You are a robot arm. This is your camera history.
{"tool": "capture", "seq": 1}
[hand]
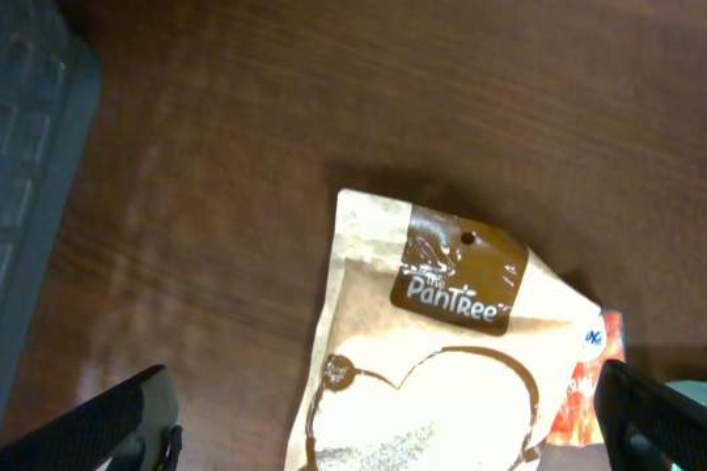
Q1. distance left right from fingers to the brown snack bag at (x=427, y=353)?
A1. right by 2.3 centimeters

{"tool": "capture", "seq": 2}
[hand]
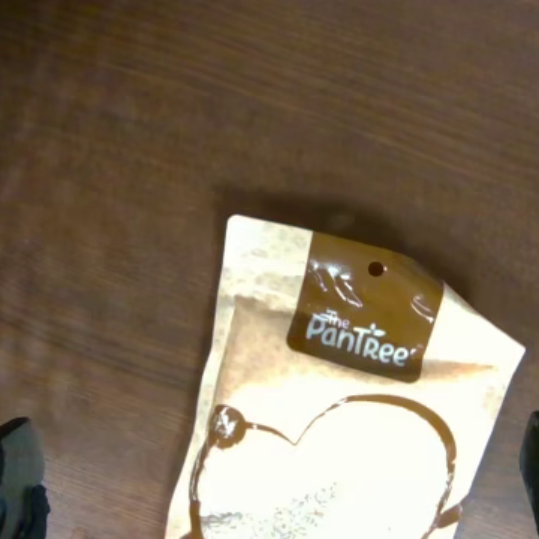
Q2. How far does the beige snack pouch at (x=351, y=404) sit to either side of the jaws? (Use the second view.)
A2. right by 3.4 centimeters

